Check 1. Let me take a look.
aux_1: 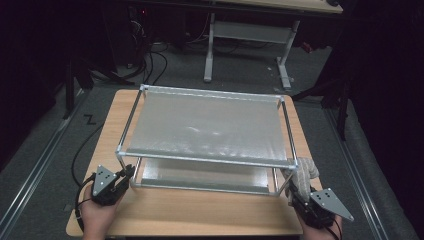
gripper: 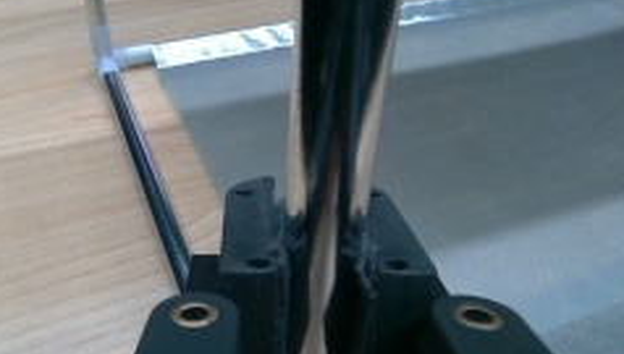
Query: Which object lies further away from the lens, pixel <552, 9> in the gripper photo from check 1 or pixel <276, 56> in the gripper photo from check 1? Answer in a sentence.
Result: Between pixel <552, 9> in the gripper photo from check 1 and pixel <276, 56> in the gripper photo from check 1, the object deeper in the scene is pixel <552, 9> in the gripper photo from check 1.
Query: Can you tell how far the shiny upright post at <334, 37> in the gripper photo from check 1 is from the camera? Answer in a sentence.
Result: The depth of the shiny upright post at <334, 37> in the gripper photo from check 1 is 2.6in.
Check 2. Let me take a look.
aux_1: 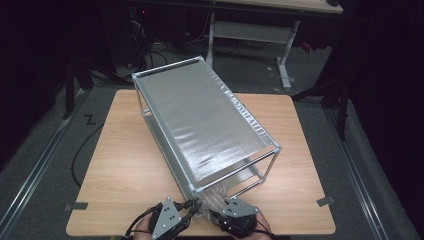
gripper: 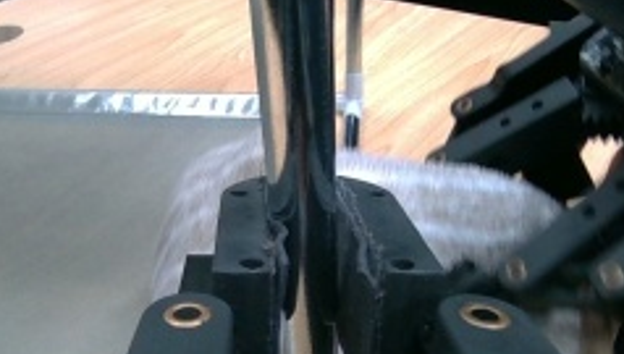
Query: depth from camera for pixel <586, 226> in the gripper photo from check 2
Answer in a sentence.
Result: In camera coordinates, pixel <586, 226> in the gripper photo from check 2 has a depth of 5.9in.
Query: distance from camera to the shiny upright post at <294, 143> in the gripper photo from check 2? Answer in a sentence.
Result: In camera coordinates, the shiny upright post at <294, 143> in the gripper photo from check 2 has a depth of 3.5in.
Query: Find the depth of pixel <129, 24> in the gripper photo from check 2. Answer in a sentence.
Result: Pixel <129, 24> in the gripper photo from check 2 is at a depth of 19.9in.
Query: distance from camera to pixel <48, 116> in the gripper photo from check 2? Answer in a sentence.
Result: From where the picture was taken, pixel <48, 116> in the gripper photo from check 2 is about 14.5in away.
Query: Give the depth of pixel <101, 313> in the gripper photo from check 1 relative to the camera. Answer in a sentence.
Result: The estimated depth of pixel <101, 313> in the gripper photo from check 1 from the camera is 7.2in.
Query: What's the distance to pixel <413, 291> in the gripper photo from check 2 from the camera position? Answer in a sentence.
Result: The distance from the camera to pixel <413, 291> in the gripper photo from check 2 is 3.1in.
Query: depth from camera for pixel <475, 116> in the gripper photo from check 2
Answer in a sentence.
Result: From where the picture was taken, pixel <475, 116> in the gripper photo from check 2 is about 7.8in away.
